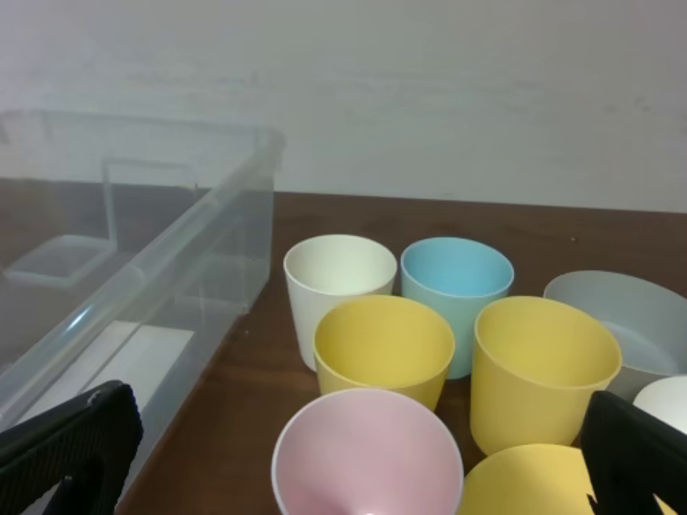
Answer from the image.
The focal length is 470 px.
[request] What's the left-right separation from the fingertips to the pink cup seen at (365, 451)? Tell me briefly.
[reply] Probably 0.5 cm to the right.
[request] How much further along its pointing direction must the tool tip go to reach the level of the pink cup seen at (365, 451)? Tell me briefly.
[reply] Roughly 9.6 cm.
